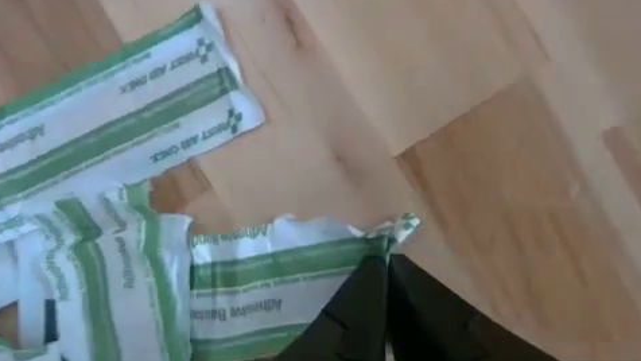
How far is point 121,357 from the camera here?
116 millimetres

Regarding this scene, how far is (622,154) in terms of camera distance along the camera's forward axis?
0.096m

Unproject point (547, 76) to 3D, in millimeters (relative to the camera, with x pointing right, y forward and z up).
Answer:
(53, 98, 24)

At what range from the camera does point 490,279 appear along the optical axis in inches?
4.04

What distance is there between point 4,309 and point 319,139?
0.327ft

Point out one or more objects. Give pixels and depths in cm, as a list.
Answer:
- white-and-green strip (263,295): 11.3 cm

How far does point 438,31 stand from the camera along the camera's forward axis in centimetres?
10.2

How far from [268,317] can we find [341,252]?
26mm

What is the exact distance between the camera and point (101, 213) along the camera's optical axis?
0.117 meters

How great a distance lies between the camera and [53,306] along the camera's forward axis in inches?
4.73

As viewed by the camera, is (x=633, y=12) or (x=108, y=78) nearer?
(x=633, y=12)

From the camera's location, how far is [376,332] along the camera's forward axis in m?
0.066

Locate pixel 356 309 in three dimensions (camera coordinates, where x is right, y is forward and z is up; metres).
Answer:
(0.006, 0.074, -0.022)

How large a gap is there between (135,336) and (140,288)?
0.013m

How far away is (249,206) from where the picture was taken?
11.2 centimetres

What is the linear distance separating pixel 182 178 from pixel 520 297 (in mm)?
90
